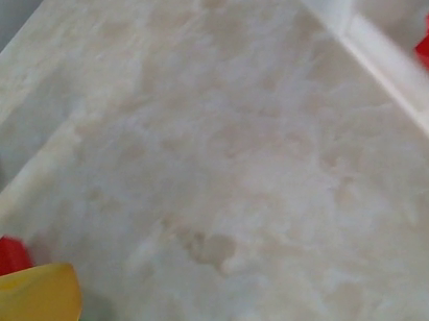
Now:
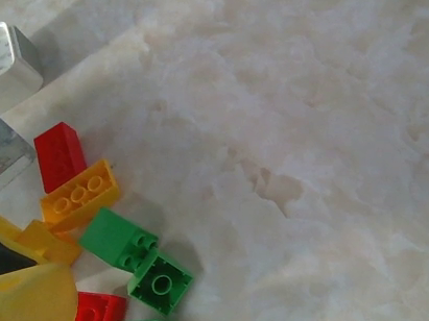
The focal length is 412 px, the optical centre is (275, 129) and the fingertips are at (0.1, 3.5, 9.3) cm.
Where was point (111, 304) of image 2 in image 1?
out of view
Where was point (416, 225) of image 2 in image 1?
[348, 254]
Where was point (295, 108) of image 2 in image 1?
[218, 164]
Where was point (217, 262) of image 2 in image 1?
out of view
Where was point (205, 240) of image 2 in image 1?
out of view
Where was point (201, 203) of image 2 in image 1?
[144, 284]
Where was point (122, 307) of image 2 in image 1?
out of view
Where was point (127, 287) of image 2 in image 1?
out of view
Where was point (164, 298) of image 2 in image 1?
out of view
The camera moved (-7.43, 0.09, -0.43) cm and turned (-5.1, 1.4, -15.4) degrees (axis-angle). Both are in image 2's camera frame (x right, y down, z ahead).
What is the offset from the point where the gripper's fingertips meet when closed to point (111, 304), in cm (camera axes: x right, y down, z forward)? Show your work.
Same point in image 1: out of view, so can't triangulate
Depth: about 28.1 cm
Right of the camera: about -11.4 cm
Down from the camera: about 12.1 cm
Offset = (right, down, depth) - fingertips = (-11.4, 12.1, 28.1) - (0.1, 3.5, 9.3) = (-11.5, 8.6, 18.8) cm
Between the fingers? no
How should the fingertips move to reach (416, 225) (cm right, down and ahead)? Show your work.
Same point in image 1: (348, 254)
Lens distortion: small
With the camera's turn undone = (348, 254) rotated by (5.1, -1.4, 15.4) degrees = (306, 228)
Disparity in x = 306 - 416 = -110 px
Pixels from centre = 306 - 275 = 31 px
Depth = (focal length * move right - pixels from centre * move ahead) / disparity = (412 * (-7.43) - 31 * (-0.43)) / (-110) = (-3061.16 - (-13.33)) / (-110) = -3047.83 / (-110) = 27.7 cm
Right of the camera = (x - centre x) * depth / focal length = (416 - 275) * 27.7 / 412 = 9.5 cm
Down from the camera = (y - centre y) * depth / focal length = (225 - 129) * 27.7 / 412 = 6.5 cm
Offset = (right, down, depth) - fingertips = (9.5, 6.5, 27.7) - (0.1, 3.5, 9.3) = (9.4, 3.0, 18.4) cm
Between the fingers? no
